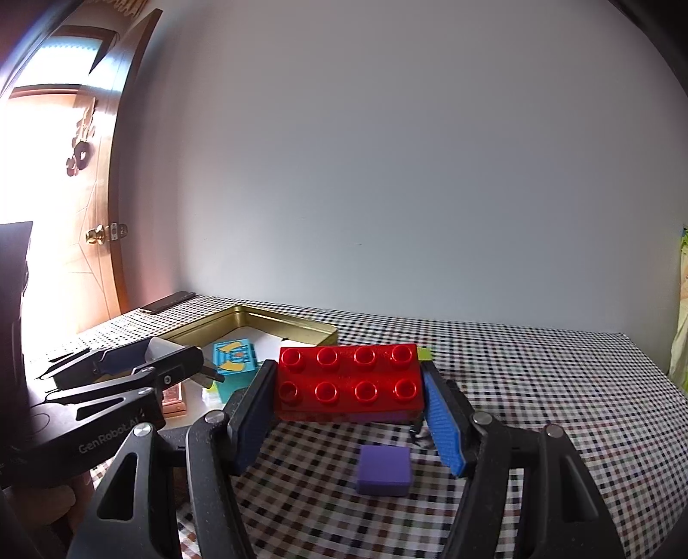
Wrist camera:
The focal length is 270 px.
### Check whether the spot at pixel 513,130 lies at a greater depth than the spot at pixel 338,474. Answer yes or no.
yes

### quick q: the spot at pixel 511,225 under 21 centimeters from the cam? Answer yes or no.
no

### Camera-to-spot at pixel 193,274 range? Give it in cm. A rough figure will do.
64

### Does the camera see the spot at pixel 510,375 from a shorter distance than the spot at pixel 338,215? Answer yes or no.
yes

### depth of the spot at pixel 232,320
Give it in cm. A rough figure will do.
42

### How far is the spot at pixel 338,474 to the spot at pixel 193,274? Give it in cm. A rough figure will do.
65

### Give an estimate of the distance between the spot at pixel 232,320 and the spot at pixel 510,375. Give it in cm. A rough figure will do.
43

